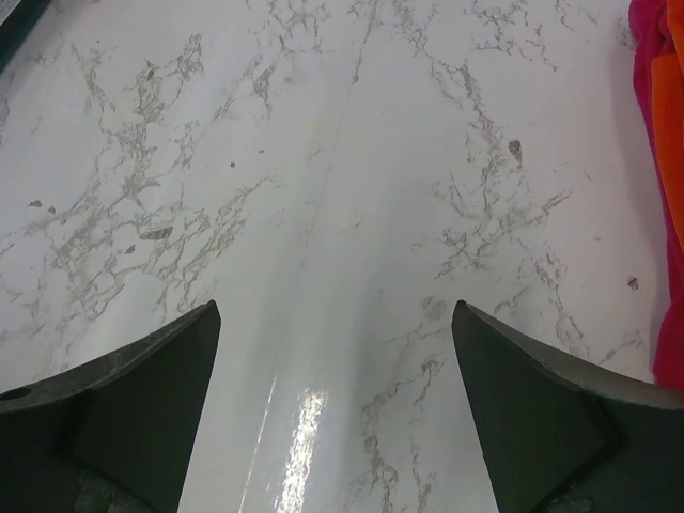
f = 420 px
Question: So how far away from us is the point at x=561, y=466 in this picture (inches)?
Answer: 3.1

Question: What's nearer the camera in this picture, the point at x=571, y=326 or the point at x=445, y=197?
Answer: point at x=571, y=326

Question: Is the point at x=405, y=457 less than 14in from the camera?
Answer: Yes

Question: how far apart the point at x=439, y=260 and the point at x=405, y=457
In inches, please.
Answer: 4.1

